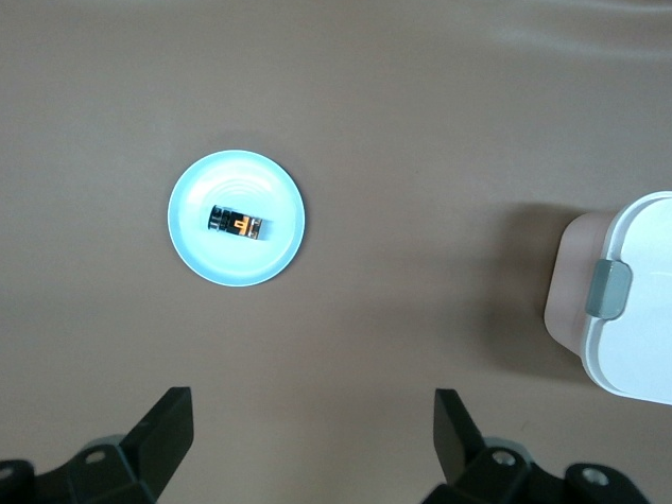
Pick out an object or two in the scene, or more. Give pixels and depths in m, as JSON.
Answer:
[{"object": "plate", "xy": [208, 261], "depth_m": 0.578}]

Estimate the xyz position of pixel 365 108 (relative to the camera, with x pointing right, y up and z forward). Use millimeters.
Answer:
(41, 198, 570)

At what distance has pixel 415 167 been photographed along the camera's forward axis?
1.900 feet

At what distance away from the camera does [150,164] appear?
22.42 inches

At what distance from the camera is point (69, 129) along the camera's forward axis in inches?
22.11

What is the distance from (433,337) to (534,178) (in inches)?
10.68

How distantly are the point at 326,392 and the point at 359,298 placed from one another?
148mm

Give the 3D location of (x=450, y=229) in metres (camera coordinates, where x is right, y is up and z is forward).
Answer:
(0.164, 0.032, 0.589)

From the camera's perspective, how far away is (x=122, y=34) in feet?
1.811

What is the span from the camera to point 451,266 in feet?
1.948

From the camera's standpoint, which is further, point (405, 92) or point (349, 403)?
point (349, 403)

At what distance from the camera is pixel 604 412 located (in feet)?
2.037

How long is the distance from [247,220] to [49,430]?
1.424 ft

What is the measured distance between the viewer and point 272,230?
0.574 m

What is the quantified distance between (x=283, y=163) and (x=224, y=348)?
278mm

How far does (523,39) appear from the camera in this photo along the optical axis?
22.31 inches

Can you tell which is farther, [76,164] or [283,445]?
[283,445]

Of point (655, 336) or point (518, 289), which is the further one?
point (518, 289)
